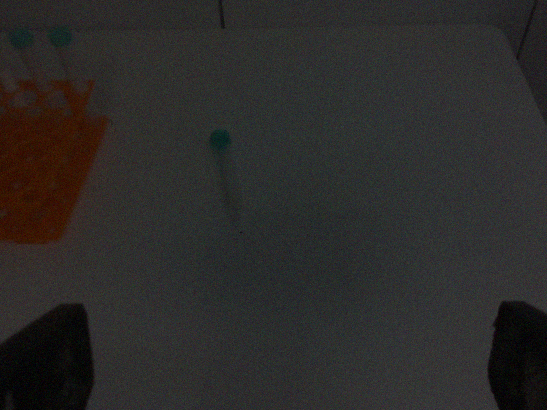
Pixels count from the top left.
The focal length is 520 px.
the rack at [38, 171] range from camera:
45.5 centimeters.
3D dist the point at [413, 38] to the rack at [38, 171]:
48.2 centimeters.
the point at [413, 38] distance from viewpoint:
67.9 centimeters.
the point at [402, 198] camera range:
49.5 centimeters.
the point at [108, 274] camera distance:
44.4 centimeters.
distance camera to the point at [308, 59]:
65.2 centimeters.
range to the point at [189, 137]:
55.8 centimeters.
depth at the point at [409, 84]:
61.6 centimeters.
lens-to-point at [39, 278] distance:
44.3 centimeters.
